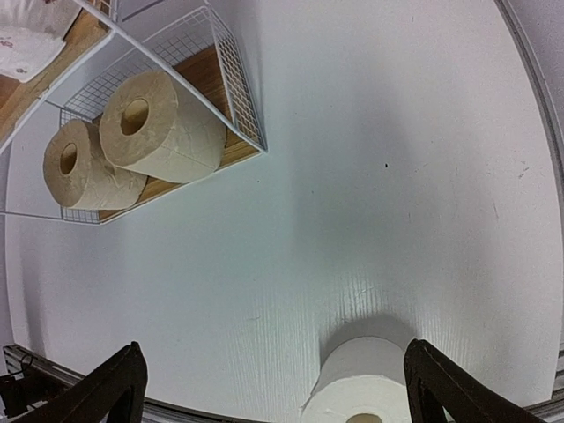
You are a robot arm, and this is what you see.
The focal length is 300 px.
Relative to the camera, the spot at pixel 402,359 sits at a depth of 10in.
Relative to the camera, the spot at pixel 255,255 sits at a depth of 14in.
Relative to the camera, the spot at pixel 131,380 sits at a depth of 3in.
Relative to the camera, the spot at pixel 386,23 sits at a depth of 13in.
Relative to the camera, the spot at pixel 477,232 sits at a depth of 11in.
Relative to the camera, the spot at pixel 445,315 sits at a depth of 11in.
